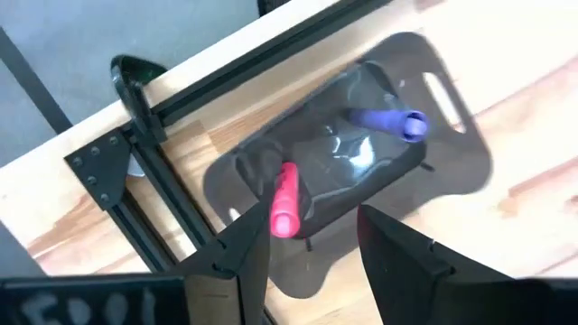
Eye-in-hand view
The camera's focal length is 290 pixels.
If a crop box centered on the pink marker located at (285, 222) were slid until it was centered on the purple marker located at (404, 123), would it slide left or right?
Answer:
Right
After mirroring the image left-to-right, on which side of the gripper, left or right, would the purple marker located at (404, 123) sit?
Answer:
Left
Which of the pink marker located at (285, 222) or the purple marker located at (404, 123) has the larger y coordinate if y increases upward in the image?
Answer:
The purple marker
